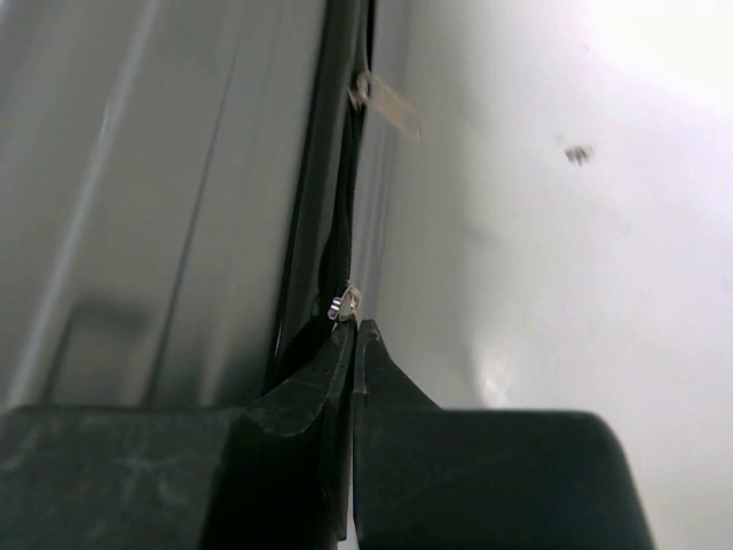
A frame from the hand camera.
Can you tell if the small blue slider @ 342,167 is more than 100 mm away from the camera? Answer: No small blue slider in this image.
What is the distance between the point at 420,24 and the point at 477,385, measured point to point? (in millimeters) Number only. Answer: 275
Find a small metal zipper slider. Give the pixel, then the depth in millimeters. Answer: 344,304, 146 mm
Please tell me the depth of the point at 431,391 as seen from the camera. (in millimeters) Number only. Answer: 242
